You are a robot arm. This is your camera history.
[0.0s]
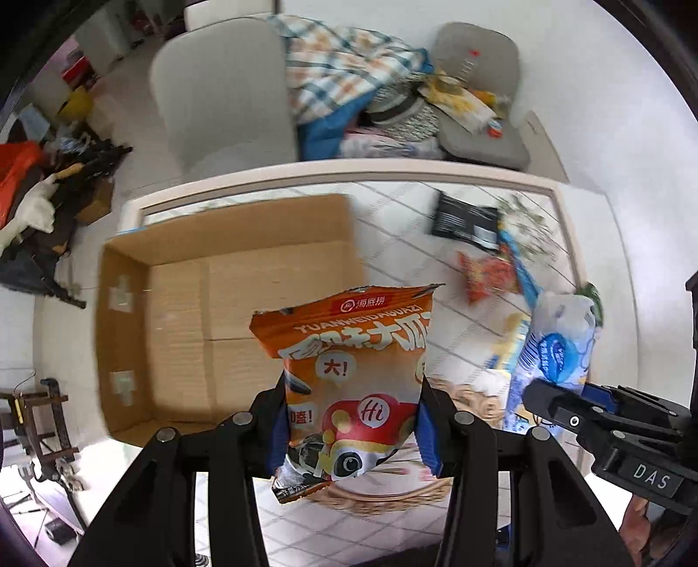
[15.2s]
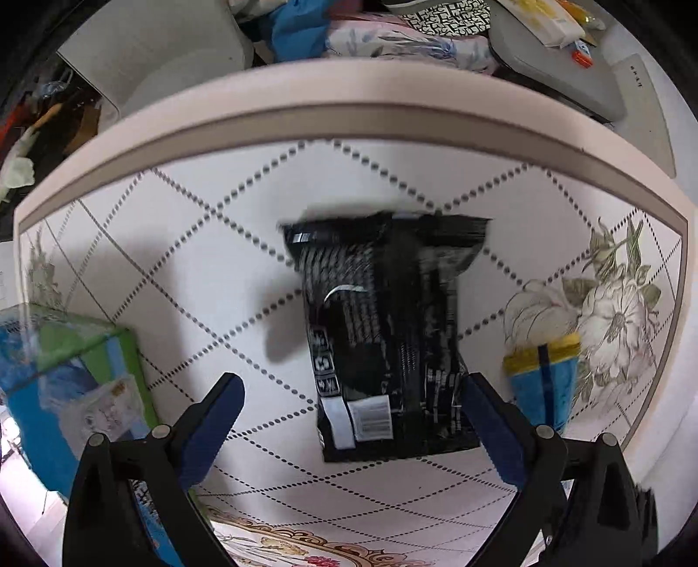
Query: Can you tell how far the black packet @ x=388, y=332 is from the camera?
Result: 104 mm
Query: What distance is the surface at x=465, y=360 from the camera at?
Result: 121 mm
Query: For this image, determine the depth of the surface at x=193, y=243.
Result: 117 mm
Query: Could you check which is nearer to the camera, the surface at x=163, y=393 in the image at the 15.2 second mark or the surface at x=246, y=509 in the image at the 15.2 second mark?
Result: the surface at x=163, y=393 in the image at the 15.2 second mark
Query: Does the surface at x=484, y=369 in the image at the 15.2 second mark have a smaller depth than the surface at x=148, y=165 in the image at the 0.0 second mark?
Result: yep
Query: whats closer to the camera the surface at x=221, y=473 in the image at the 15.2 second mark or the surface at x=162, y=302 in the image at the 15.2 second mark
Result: the surface at x=162, y=302 in the image at the 15.2 second mark
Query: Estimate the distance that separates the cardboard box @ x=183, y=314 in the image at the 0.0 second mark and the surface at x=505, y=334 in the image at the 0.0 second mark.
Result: 460 mm
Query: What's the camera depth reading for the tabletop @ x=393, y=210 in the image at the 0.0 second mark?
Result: 371 mm
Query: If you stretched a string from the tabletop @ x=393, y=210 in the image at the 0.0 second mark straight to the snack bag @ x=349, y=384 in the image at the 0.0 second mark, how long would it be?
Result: 329 mm
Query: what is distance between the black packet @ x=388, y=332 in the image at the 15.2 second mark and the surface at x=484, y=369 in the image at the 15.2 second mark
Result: 61 mm
